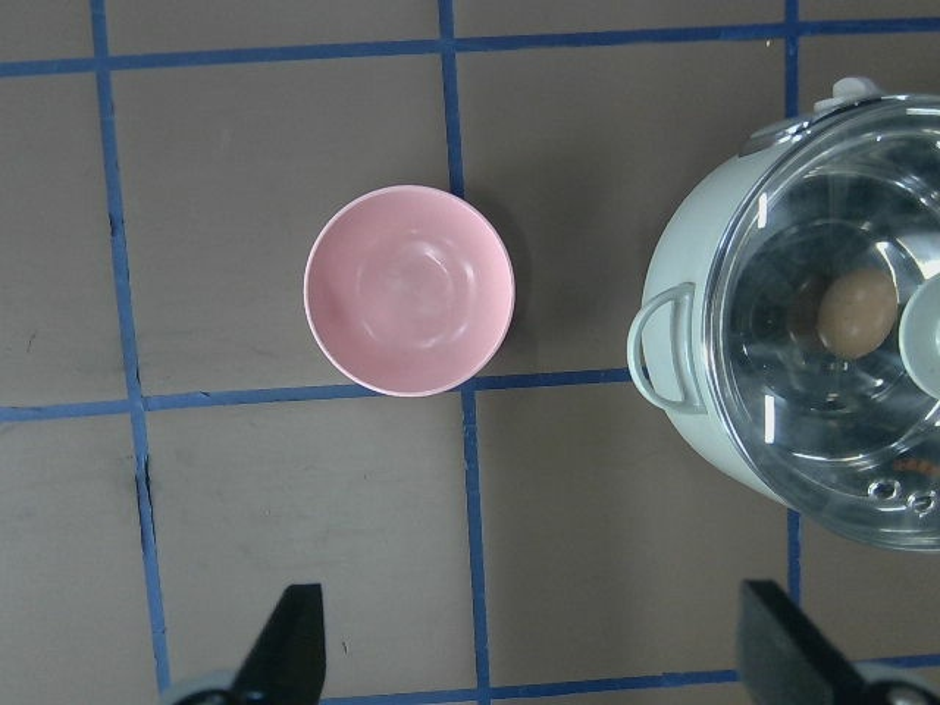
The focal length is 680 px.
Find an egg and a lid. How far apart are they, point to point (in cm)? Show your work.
Egg: pixel (857, 316), depth ≈ 42.4 cm
Lid: pixel (827, 265), depth ≈ 44.3 cm
Gap in the image plane ≈ 3.6 cm
Depth gap = 44.3 - 42.4 = 1.9 cm
Total distance = √(gap in the image plane² + depth gap²) = √(3.6² + 1.9²) = 4.1 cm
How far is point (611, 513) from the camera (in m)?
0.51
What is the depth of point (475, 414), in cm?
49.6
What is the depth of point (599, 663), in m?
0.52
